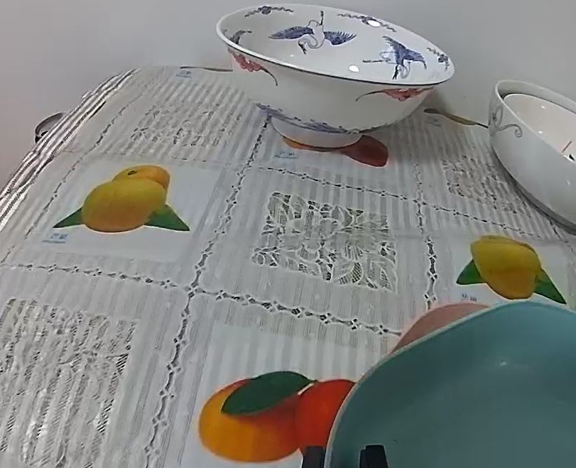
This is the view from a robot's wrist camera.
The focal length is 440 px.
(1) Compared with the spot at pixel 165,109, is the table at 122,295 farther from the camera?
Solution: No
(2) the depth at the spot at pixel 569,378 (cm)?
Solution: 14.6 cm
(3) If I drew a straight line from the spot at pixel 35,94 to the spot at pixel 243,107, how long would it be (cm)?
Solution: 30.1 cm
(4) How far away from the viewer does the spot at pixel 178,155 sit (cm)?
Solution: 30.8 cm
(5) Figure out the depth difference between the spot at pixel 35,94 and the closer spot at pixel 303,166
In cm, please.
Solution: 15.3 cm
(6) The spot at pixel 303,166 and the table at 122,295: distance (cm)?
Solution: 15.7 cm
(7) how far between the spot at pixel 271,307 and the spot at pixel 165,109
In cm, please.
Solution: 22.7 cm
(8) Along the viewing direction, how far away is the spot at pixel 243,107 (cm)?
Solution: 37.3 cm
